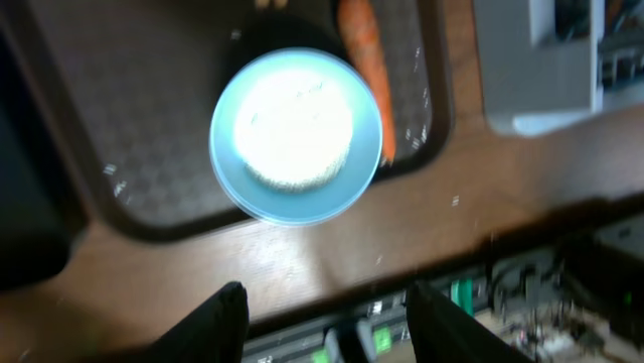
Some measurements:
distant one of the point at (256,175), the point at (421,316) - The point at (256,175)
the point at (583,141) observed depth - 13.1 in
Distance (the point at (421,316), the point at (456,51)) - 10.4 in
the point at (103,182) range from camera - 9.8 in
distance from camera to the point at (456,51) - 11.1 in
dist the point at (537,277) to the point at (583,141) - 5.8 in
